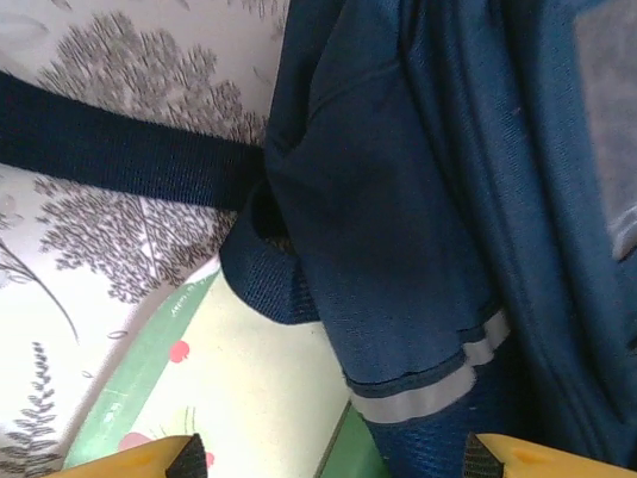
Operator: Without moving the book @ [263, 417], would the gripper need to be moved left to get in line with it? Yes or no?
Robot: Yes
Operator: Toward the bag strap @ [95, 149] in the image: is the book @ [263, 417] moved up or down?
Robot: Up
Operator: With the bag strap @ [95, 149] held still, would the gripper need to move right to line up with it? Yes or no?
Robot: No
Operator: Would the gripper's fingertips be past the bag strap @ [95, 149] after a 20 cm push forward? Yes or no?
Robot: Yes
